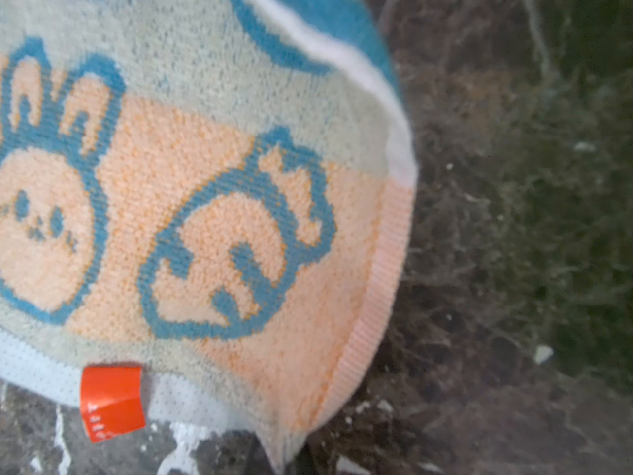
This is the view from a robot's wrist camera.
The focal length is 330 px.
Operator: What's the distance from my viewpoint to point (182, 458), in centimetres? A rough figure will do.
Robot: 9 cm
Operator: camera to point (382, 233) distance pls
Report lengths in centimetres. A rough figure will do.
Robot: 9 cm
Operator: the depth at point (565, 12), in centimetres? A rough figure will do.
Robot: 9 cm
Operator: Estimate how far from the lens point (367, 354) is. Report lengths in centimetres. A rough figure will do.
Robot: 9 cm
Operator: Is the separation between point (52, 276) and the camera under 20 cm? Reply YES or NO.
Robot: YES
